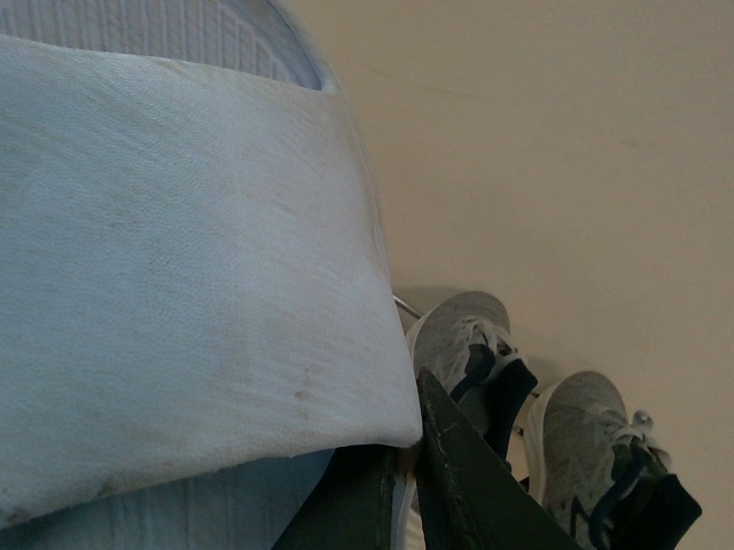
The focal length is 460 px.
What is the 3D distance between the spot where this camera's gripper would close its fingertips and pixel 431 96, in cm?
37.1

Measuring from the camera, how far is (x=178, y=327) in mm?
61

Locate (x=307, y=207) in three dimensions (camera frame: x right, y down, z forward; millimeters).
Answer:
(-10, -12, 77)

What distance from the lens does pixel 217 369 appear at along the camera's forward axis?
0.198 ft

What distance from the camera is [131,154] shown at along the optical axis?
0.219 ft

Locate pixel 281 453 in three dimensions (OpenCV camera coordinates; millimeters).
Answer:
(-12, 24, 63)

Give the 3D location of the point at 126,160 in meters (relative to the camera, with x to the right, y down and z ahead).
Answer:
(-0.035, -0.017, 0.066)

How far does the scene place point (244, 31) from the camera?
0.361 ft

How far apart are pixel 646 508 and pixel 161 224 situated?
1.313 ft

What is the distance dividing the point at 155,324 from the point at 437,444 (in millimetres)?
46

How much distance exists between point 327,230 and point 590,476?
1.120 feet

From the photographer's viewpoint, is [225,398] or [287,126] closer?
[225,398]

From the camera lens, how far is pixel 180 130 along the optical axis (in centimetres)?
7.0

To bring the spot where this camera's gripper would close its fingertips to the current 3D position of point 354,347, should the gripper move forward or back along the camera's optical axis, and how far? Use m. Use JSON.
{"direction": "back", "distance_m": 0.027}

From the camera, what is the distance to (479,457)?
2.80 inches

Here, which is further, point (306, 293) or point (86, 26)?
point (86, 26)

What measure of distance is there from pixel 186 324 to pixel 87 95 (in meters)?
0.039

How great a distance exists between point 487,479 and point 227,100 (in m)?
0.073

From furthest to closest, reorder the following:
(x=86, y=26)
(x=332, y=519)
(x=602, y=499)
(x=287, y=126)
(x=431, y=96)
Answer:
(x=431, y=96) → (x=602, y=499) → (x=86, y=26) → (x=287, y=126) → (x=332, y=519)

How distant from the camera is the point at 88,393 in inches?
2.23

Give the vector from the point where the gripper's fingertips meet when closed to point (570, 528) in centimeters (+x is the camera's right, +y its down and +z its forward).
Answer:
(12.9, 14.5, 20.4)

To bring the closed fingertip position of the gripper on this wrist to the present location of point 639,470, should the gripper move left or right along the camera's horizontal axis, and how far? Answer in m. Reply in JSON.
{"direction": "right", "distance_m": 0.187}

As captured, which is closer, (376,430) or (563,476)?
(376,430)

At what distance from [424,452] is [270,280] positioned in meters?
0.039

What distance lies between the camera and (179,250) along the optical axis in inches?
2.51

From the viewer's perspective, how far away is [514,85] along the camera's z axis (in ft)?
1.271

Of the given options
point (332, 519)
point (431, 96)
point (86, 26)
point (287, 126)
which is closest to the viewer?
point (332, 519)
